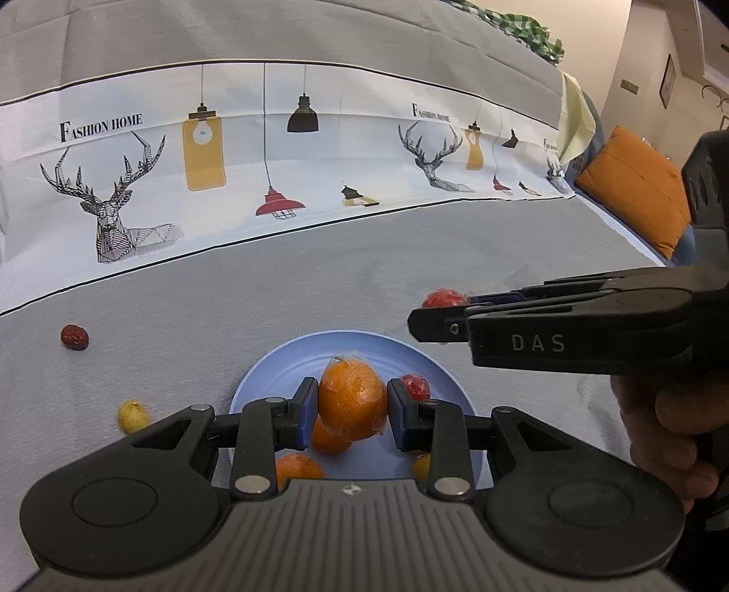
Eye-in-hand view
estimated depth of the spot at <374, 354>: 31.1 centimeters
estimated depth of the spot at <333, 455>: 24.0 centimeters
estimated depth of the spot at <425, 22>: 50.4 centimeters
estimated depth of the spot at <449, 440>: 8.0 centimeters
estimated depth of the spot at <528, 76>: 73.2 centimeters
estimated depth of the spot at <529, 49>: 70.6 centimeters
